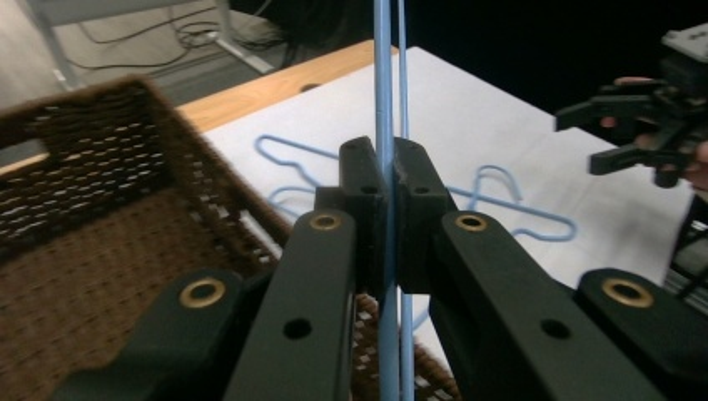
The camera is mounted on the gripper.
Quick check: how far is the spot at pixel (306, 117) from the spot at pixel (583, 137)?
A) 42.5cm
B) 23.4cm
C) 77.5cm
D) 141.1cm
A
How far do you reckon the spot at pixel (672, 60) is from the spot at pixel (241, 54)?
A) 40.7cm
B) 186.1cm
C) 87.0cm
D) 19.0cm
B
need distance the spot at pixel (510, 65) to the spot at pixel (358, 107)
A) 71.1cm
B) 124.5cm
A
I need to know which is nearer the camera, the spot at pixel (358, 107) or the spot at pixel (510, 65).
A) the spot at pixel (358, 107)
B) the spot at pixel (510, 65)
A
distance from camera to the spot at pixel (306, 117)?
A) 109.8cm
B) 50.5cm
B
